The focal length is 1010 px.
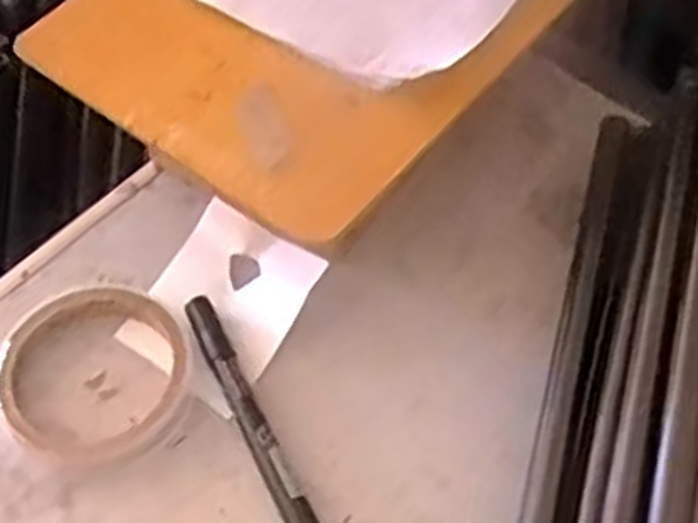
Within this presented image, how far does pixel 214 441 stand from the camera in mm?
489

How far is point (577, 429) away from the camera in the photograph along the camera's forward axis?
0.428 metres

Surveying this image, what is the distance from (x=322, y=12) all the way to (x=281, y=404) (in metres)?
0.192

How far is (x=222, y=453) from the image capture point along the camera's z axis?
48.5 cm

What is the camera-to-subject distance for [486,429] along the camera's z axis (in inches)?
19.22

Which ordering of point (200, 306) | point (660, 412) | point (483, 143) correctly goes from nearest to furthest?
point (660, 412), point (200, 306), point (483, 143)

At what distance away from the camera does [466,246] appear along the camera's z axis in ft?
1.815

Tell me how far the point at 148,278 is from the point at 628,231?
253 millimetres

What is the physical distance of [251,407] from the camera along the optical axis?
483mm

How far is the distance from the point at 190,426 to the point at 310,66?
18.2cm

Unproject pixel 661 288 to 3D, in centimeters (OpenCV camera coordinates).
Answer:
(14.1, 1.2, 44.8)

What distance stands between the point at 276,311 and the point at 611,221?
17.4cm

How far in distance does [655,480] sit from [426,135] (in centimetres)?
17.3

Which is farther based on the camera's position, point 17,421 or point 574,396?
point 17,421

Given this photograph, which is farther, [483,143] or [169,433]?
[483,143]

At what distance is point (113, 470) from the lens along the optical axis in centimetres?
48.0

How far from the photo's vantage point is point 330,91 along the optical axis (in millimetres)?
461

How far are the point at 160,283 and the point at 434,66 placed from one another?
0.187 m

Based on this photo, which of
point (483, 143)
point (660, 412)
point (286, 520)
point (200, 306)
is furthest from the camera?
point (483, 143)

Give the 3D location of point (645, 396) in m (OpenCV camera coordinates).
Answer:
(0.125, 0.057, 0.421)

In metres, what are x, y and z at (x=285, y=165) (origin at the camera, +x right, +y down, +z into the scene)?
(-0.028, -0.042, 0.441)

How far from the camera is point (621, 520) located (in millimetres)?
392
